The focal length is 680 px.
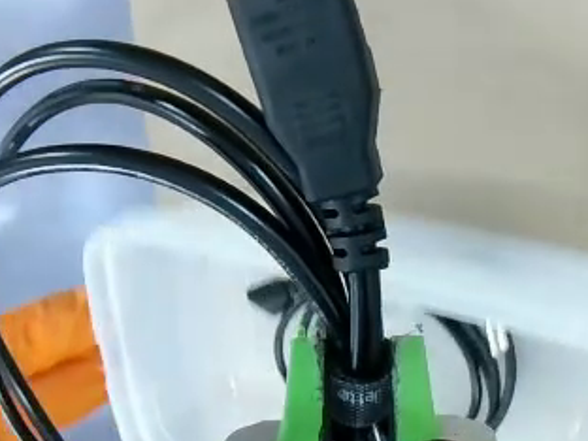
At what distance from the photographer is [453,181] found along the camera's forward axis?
38.6cm

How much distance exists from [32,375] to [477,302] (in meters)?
1.42

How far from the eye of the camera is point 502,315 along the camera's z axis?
0.902 ft

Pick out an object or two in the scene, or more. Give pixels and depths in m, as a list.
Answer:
- plug (311,102): 0.119 m

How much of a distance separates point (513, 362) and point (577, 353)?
0.04 m

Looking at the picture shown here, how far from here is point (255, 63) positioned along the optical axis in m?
0.12

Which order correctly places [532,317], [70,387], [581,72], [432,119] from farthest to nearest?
[70,387] → [432,119] → [581,72] → [532,317]

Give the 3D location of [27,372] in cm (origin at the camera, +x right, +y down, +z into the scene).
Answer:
(-61.2, 34.4, 145.8)

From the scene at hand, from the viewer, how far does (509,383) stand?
0.38 meters

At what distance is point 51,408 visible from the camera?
147.2cm

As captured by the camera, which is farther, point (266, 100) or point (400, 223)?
point (400, 223)

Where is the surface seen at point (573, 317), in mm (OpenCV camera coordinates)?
(114, 40, 262)

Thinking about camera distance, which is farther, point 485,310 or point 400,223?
point 400,223

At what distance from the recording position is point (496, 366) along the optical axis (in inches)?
15.41

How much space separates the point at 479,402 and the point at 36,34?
5.881 feet

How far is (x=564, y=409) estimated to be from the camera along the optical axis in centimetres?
39.3

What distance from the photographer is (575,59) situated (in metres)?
0.32

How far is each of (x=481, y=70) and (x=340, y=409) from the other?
0.869ft
